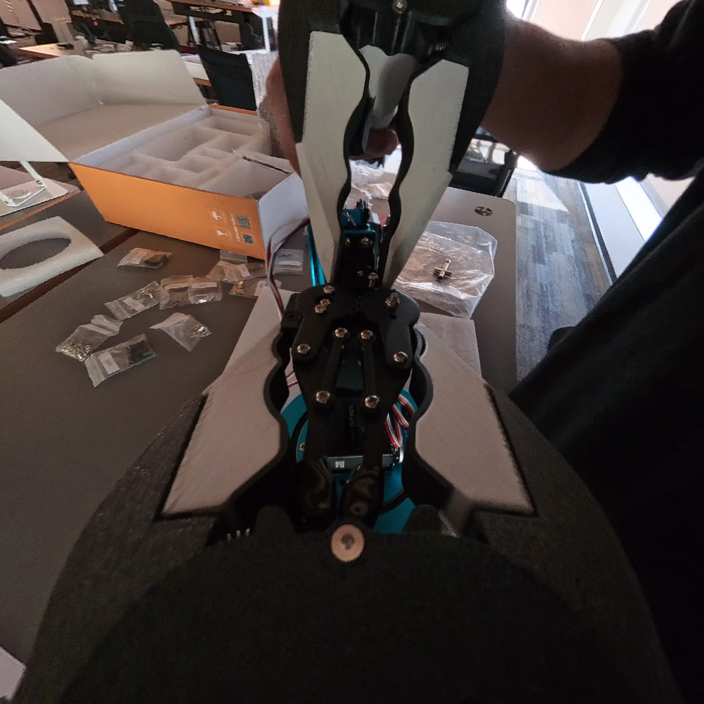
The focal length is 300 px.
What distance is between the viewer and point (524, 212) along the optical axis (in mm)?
2894

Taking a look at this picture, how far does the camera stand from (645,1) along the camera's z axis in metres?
3.189

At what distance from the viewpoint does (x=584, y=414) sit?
7.76 inches

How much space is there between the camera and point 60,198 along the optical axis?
980 mm

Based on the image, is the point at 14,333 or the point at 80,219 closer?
the point at 14,333

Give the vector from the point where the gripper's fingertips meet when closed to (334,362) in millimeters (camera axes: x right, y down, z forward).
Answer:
(-6, 18, -47)

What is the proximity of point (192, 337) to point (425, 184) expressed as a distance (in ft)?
1.008

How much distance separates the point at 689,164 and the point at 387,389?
0.338 m

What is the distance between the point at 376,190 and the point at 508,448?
622mm

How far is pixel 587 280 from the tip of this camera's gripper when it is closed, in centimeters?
287.3

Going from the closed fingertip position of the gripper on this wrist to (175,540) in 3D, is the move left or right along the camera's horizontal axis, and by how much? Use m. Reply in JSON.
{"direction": "left", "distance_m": 0.033}

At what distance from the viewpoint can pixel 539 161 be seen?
0.266m

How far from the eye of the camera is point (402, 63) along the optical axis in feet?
0.460

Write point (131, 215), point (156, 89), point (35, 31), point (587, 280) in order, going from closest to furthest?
point (131, 215), point (156, 89), point (587, 280), point (35, 31)

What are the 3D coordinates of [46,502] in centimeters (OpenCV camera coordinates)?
(-24.3, 12.0, 23.5)

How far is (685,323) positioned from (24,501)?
463 millimetres

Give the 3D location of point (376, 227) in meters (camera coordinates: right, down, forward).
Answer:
(0.014, -0.073, 0.174)

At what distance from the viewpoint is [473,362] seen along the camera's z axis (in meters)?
0.347

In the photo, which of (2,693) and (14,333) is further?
(14,333)

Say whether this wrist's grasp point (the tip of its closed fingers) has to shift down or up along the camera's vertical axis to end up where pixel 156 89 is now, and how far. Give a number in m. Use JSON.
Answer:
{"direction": "up", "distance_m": 0.529}

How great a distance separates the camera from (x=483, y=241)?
0.454 meters

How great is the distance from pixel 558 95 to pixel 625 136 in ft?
0.226

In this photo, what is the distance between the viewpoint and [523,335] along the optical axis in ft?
6.165

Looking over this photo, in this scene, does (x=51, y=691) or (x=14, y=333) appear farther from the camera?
(x=14, y=333)

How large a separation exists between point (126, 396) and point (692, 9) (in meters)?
0.532

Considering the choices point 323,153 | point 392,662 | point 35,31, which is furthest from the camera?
point 35,31

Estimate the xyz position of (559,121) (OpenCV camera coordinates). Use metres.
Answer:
(0.161, -0.179, 0.230)
